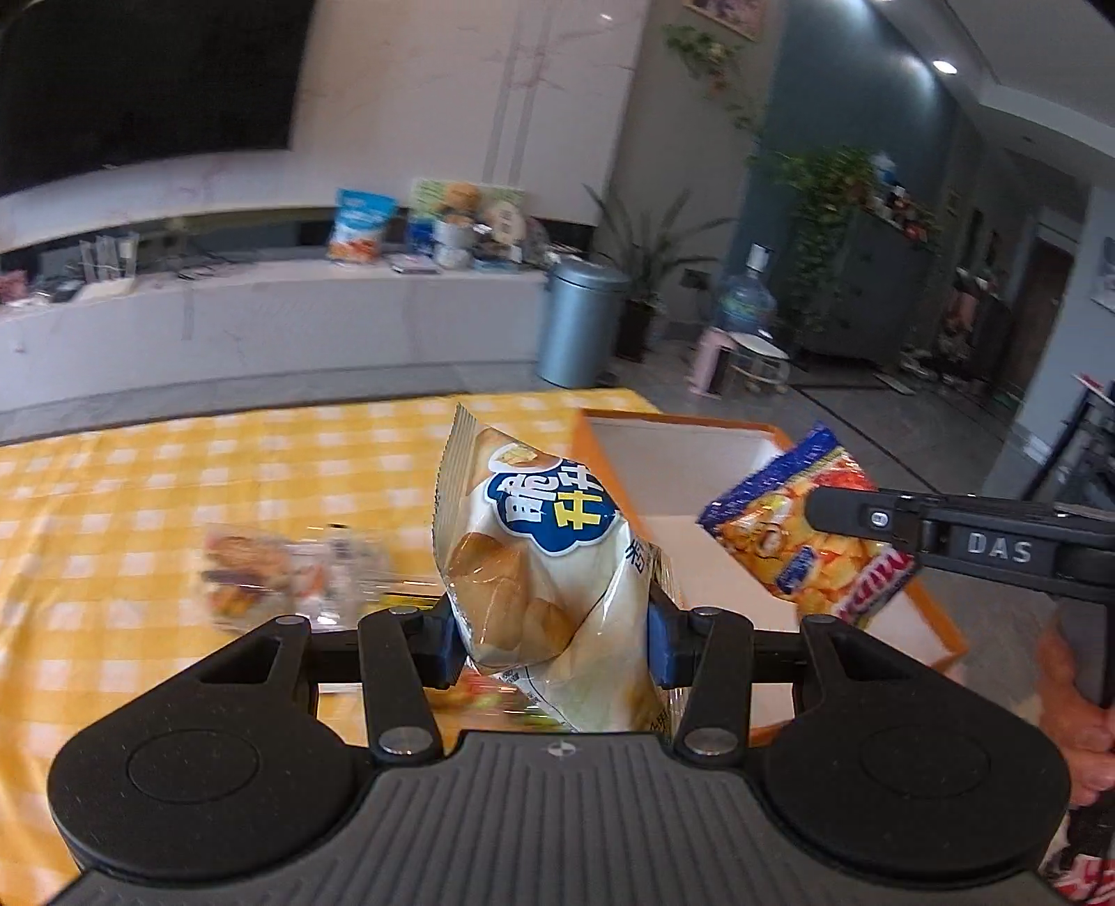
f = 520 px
**Question:** How much jaw opening does the white potato-snack bag require in millimetres?
**Answer:** 49

**Question:** Tell me which of the orange-rimmed white box and the white potato-snack bag is more distant from the lens.
**Answer:** orange-rimmed white box

